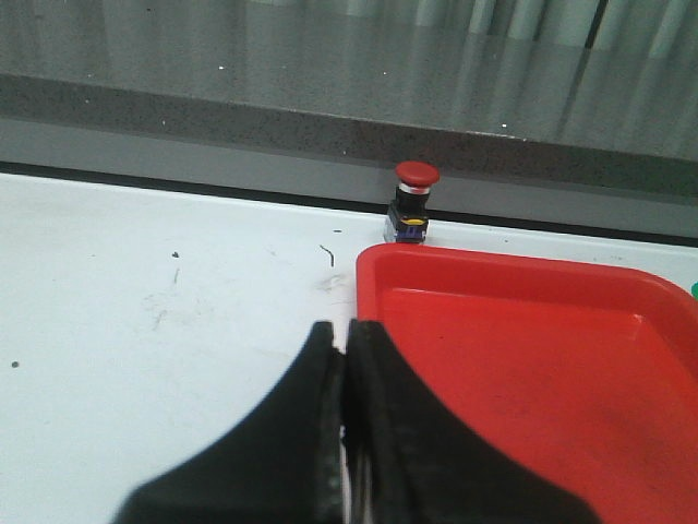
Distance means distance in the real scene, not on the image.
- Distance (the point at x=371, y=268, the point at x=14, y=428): 0.237 metres
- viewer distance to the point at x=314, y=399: 0.086 metres
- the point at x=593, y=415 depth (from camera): 0.338 metres
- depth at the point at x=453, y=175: 0.531 metres
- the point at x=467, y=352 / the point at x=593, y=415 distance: 0.086 metres
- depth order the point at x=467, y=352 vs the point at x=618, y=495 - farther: The point at x=467, y=352
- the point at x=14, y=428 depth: 0.282 metres
